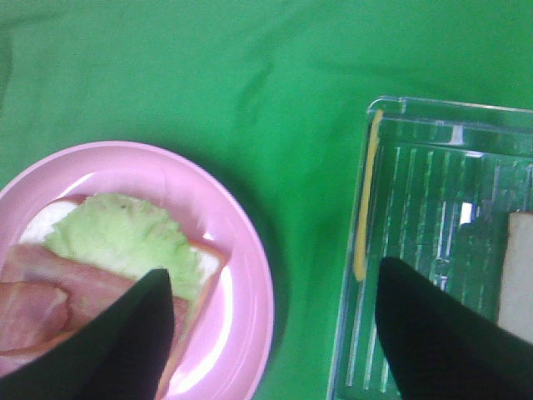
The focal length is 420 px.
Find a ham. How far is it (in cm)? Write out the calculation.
Location: (34, 308)
Edge pixels: (34, 282), (34, 344)
Span in the image = 344 - 282 = 62 px
Physical span ≈ 3.7 cm
Depth = focal length · physical span / span in the image = 420 · 3.7 / 62 = 25.1 cm
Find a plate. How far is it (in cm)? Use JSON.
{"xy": [221, 367], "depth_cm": 28.8}
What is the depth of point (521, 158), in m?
0.289
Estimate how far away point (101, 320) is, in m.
0.088
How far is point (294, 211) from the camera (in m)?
0.295
